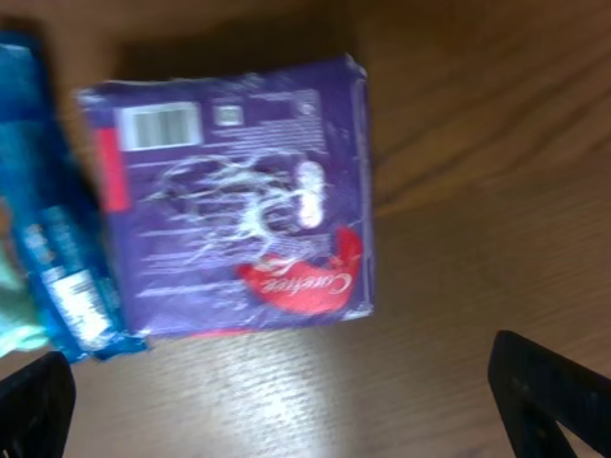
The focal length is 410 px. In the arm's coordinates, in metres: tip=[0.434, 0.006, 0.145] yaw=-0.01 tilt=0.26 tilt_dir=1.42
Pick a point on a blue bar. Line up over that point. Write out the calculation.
Blue bar: pixel (37, 229)
Where the gripper would land: (261, 265)
Gap right in the image ≈ -0.111 m
Gap up in the image ≈ 0.014 m
Image right, in the arm's axes = (cos(yaw), sin(yaw)) = (cos(-0.01), sin(-0.01)) = (1.000, -0.010)
Image up, in the arm's axes = (-sin(yaw), cos(yaw)) = (0.010, 1.000)
Move = gap right × image right + gap up × image up = -0.111 × (1.000, -0.010) + 0.014 × (0.010, 1.000) = (-0.111, 0.015) m
New position = tip + move = (0.434, 0.006) + (-0.111, 0.015) = (0.323, 0.021) m
Distance to move = √((-0.111)² + 0.015²) = 0.112 m
Lined up before moving (within 0.02 m)? 0.112 ≥ 0.02, so no
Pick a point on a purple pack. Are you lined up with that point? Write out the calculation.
Purple pack: pixel (234, 202)
Where the gripper would land: (261, 265)
Gap right in the image ≈ -0.012 m
Gap up in the image ≈ 0.029 m
Image right, in the arm's axes = (cos(yaw), sin(yaw)) = (cos(-0.01), sin(-0.01)) = (1.000, -0.010)
Image up, in the arm's axes = (-sin(yaw), cos(yaw)) = (0.010, 1.000)
Move = gap right × image right + gap up × image up = -0.012 × (1.000, -0.010) + 0.029 × (0.010, 1.000) = (-0.012, 0.029) m
New position = tip + move = (0.434, 0.006) + (-0.012, 0.029) = (0.422, 0.035) m
Distance to move = √((-0.012)² + 0.029²) = 0.031 m
Lined up (within 0.02 m)? 0.031 ≥ 0.02, so no
